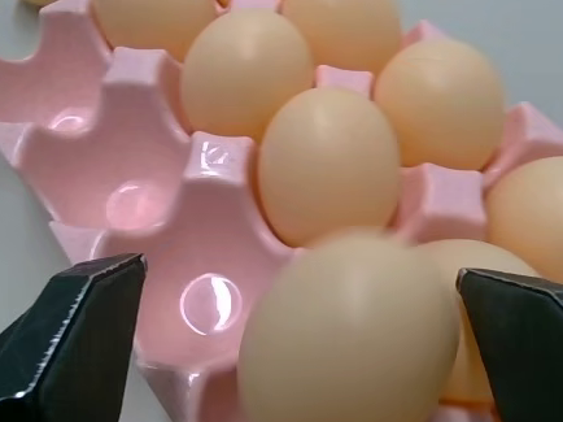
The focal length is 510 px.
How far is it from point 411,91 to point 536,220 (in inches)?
1.92

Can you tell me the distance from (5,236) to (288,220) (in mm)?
100

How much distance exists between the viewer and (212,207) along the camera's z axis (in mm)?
140

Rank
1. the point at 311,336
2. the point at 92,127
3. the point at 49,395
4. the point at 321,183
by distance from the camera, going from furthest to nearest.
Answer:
the point at 92,127
the point at 321,183
the point at 311,336
the point at 49,395

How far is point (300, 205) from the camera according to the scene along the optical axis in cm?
13.3

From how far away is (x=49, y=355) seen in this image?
0.059 metres

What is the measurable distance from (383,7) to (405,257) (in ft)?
0.362

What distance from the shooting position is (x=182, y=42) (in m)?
0.173

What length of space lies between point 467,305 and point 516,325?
0.016 metres

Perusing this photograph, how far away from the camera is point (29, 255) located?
0.165 m

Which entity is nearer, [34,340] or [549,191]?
[34,340]

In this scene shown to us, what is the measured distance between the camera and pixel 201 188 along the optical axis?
0.138 m

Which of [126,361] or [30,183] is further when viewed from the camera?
[30,183]

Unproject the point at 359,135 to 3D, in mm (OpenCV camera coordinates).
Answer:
(20, -19, 132)

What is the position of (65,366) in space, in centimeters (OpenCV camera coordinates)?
(-2.6, 1.9, 6.0)

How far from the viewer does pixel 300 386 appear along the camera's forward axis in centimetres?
8.0

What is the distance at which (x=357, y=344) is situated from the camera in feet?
0.260

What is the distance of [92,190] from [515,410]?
13.2cm

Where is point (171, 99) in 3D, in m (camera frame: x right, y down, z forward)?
(-0.034, -0.035, 0.162)

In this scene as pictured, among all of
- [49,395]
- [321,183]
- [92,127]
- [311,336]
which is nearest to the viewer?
[49,395]

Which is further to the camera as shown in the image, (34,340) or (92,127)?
(92,127)

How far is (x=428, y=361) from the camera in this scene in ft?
0.274

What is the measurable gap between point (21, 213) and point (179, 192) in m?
0.072
